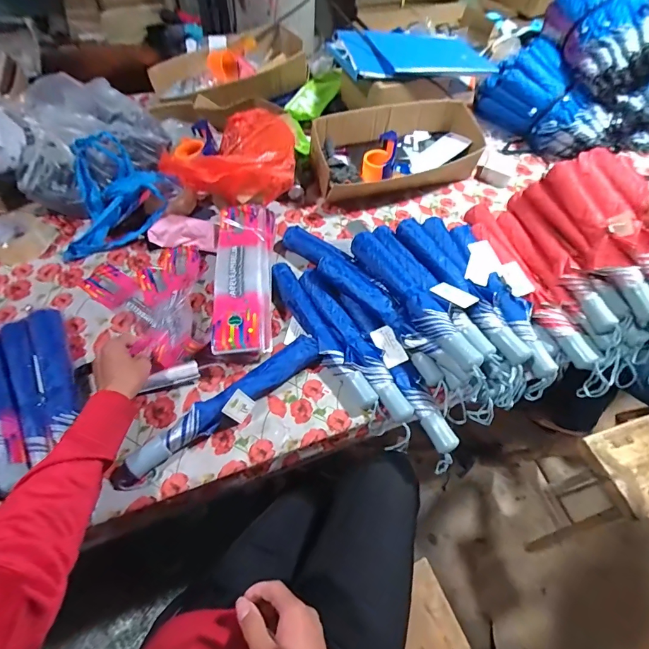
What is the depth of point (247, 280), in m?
0.695
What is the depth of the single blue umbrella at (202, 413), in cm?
59.9
